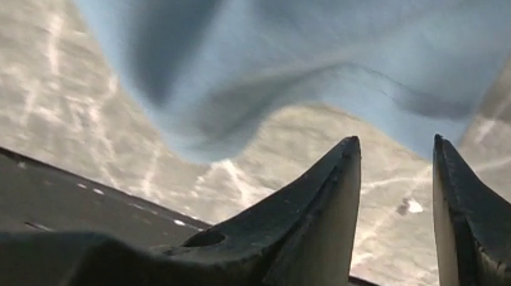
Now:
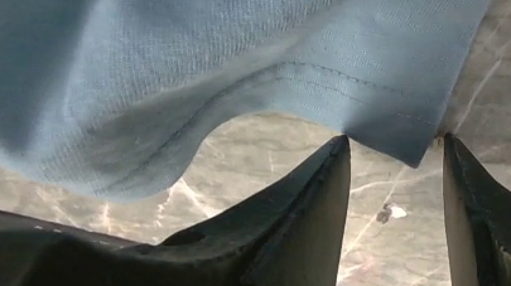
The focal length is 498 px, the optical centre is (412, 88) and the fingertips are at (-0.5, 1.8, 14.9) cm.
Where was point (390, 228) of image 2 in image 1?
[405, 221]
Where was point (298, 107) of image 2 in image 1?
[346, 103]
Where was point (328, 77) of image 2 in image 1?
[377, 80]
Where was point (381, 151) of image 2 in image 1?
[411, 150]
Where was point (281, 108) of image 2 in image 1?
[331, 103]
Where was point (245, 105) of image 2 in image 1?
[305, 95]
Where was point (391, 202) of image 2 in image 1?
[411, 197]
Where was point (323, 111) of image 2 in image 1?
[367, 109]
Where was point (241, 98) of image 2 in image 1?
[303, 89]
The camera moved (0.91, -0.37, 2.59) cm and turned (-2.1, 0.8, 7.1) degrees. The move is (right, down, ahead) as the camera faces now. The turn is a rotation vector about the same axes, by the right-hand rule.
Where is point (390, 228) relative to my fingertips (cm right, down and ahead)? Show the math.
In image 1: (405, 221)
Lens distortion: small
With the camera's turn undone = (405, 221) rotated by (2.1, -0.8, -7.1) degrees = (413, 202)
Shift in y = 202 − 228 = -26 px
Pixels from centre = 202 − 88 = 114 px
Depth = (focal length × move down − pixels from centre × move ahead) ÷ shift = (498 × (-0.37) − 114 × 2.59) ÷ (-26) = (-184.26 − 295.26) ÷ (-26) = -479.52 ÷ (-26) = 18.4 cm
Right of the camera = (x − centre x) × depth ÷ focal length = (390 − 412) × 18.4 ÷ 498 = -0.8 cm
Down from the camera = (y − centre y) × depth ÷ focal length = (228 − 88) × 18.4 ÷ 498 = 5.2 cm
From the fingertips = (right, down, depth) − fingertips = (-0.8, 5.2, 18.4) − (-0.5, 1.8, 14.9) = (-0.3, 3.4, 3.5) cm
Between the fingers? no
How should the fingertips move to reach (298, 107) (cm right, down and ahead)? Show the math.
In image 1: (346, 103)
Lens distortion: small
With the camera's turn undone = (346, 103) rotated by (2.1, -0.8, -7.1) degrees = (340, 93)
Shift in x = 340 − 298 = 42 px
Pixels from centre = 340 − 412 = -72 px
Depth = (focal length × move right − pixels from centre × move ahead) ÷ shift = (498 × 0.91 − (-72) × 2.59) ÷ 42 = (453.18 − (-186.48)) ÷ 42 = 639.66 ÷ 42 = 15.2 cm
Right of the camera = (x − centre x) × depth ÷ focal length = (298 − 412) × 15.2 ÷ 498 = -3.5 cm
Down from the camera = (y − centre y) × depth ÷ focal length = (107 − 88) × 15.2 ÷ 498 = 0.6 cm
From the fingertips = (right, down, depth) − fingertips = (-3.5, 0.6, 15.2) − (-0.5, 1.8, 14.9) = (-3.0, -1.2, 0.3) cm
Between the fingers? maybe
